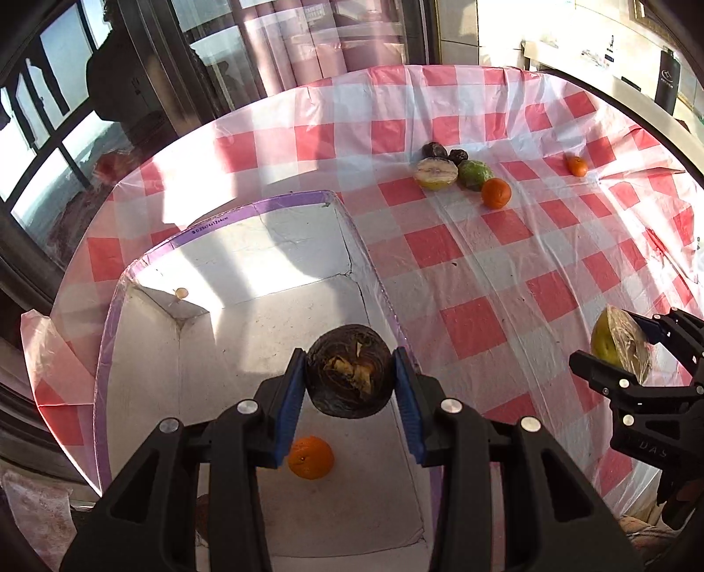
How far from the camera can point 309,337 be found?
0.900 ft

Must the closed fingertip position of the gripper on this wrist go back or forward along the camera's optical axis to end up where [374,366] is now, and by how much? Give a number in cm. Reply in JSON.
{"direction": "back", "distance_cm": 2.5}

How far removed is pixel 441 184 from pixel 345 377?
0.320 metres

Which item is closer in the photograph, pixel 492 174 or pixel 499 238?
pixel 499 238

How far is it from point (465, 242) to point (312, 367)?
269 mm

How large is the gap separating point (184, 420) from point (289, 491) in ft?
0.483

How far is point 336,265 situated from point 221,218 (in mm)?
129

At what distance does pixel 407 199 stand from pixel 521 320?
22.2cm

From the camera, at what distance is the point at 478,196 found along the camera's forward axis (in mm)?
348

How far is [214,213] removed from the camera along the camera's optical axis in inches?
13.68

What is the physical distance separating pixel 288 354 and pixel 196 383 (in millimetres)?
123

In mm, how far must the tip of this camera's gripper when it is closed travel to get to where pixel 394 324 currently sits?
35

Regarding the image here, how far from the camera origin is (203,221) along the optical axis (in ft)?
0.722

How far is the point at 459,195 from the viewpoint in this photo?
1.156 feet

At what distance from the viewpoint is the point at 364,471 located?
198 mm

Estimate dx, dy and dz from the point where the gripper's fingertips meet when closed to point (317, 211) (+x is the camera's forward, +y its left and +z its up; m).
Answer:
(0.096, 0.028, 0.102)

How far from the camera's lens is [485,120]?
0.366 metres

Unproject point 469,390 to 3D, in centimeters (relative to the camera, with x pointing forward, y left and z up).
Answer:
(22.1, -10.9, -9.3)

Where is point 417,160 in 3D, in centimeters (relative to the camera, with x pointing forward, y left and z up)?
(40.1, -10.9, 21.2)

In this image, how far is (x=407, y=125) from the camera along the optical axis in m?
0.353

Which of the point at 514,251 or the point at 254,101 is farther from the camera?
the point at 254,101

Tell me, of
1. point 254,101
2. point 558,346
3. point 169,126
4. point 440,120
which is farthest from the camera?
point 254,101

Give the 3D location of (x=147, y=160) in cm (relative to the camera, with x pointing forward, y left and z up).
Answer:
(25.9, 27.5, 17.5)

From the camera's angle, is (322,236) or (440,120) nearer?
(322,236)

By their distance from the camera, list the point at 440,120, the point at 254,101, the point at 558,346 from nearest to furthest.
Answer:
1. the point at 558,346
2. the point at 440,120
3. the point at 254,101

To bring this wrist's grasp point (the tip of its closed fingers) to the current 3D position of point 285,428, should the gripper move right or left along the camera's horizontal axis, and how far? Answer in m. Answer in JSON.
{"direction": "left", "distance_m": 0.020}

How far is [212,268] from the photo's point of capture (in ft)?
0.862
